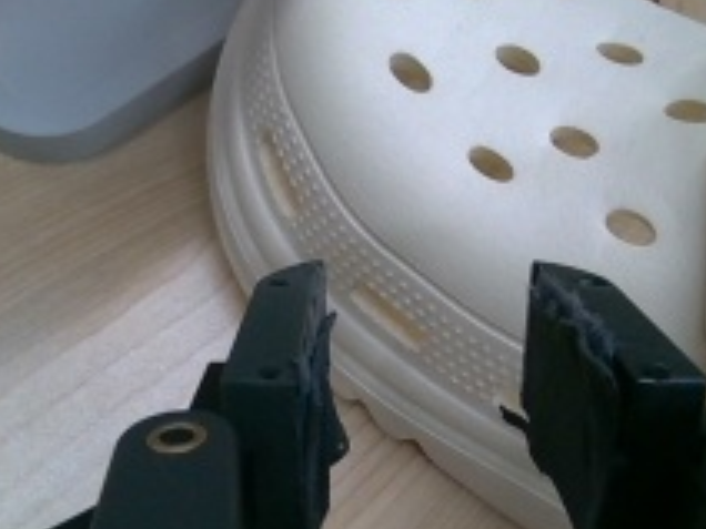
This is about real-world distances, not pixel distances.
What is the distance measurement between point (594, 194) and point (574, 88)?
2.4 cm

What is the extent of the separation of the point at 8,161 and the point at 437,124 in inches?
4.40

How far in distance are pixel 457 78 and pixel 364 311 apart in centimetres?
5.0

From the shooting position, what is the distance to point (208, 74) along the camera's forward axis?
20.8cm

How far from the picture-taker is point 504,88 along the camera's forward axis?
0.14 metres

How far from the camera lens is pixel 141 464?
6.8 centimetres

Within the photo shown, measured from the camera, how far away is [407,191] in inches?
5.45

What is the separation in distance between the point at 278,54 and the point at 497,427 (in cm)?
8.9

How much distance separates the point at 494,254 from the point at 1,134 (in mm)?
124

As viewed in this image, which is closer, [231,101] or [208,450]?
[208,450]

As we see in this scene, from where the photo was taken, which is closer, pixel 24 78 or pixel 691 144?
pixel 691 144

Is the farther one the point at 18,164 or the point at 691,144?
the point at 18,164

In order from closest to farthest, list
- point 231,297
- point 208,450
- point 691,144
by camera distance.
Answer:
point 208,450 → point 691,144 → point 231,297

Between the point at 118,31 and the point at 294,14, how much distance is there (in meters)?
0.07

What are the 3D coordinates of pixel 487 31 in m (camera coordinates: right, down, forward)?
(0.027, -0.047, 0.149)

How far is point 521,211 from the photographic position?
135 millimetres

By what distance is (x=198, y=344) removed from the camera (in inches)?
6.86

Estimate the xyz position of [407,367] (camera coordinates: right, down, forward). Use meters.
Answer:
(0.012, 0.022, 0.153)

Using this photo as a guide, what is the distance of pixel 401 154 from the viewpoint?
0.457 feet

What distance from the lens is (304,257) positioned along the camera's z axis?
15.6 cm

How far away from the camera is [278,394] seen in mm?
74

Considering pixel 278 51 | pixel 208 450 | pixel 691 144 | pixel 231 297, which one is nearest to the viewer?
pixel 208 450

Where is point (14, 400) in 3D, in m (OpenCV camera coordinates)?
(-0.075, 0.031, 0.159)
